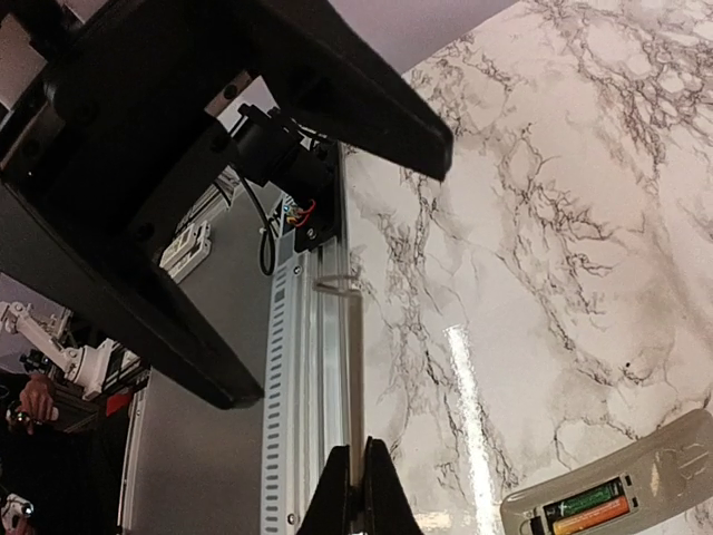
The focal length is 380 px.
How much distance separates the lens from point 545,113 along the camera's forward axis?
12.22 inches

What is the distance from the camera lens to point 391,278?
13.83 inches

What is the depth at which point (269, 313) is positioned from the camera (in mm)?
460

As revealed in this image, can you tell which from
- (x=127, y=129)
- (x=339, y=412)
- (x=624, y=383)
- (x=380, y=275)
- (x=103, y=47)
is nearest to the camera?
(x=103, y=47)

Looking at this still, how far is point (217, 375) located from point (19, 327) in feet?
3.566

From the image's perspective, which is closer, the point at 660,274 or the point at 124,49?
the point at 124,49

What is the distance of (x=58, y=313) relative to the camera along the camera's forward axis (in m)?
2.692

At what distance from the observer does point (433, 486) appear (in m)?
0.229

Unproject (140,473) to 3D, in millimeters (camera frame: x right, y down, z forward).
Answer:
(-347, 349, 515)

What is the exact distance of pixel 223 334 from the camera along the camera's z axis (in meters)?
0.514

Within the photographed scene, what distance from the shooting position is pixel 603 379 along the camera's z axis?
0.190 m

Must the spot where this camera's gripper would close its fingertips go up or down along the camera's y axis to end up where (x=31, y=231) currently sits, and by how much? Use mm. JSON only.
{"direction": "up", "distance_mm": 58}

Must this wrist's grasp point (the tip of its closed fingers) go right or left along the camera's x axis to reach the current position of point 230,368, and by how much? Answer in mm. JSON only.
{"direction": "left", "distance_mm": 30}

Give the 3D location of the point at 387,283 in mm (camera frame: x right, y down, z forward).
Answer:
(36, 17, 353)

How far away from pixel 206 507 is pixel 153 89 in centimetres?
45.1

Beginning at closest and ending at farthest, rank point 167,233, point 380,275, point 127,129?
point 127,129 → point 167,233 → point 380,275

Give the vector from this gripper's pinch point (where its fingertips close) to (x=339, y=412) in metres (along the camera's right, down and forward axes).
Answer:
(-0.010, 0.077, 0.223)

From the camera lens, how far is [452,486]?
22.1 cm

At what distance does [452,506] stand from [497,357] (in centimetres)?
10.7

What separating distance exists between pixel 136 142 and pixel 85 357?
96.9 centimetres

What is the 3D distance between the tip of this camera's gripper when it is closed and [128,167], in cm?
10.6

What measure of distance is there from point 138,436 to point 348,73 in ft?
2.352

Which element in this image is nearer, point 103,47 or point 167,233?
point 103,47

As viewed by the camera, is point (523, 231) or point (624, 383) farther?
point (523, 231)

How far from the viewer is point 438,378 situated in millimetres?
272

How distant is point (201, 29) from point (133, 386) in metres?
0.803

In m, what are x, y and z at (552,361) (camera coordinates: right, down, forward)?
(0.132, 0.062, 0.219)
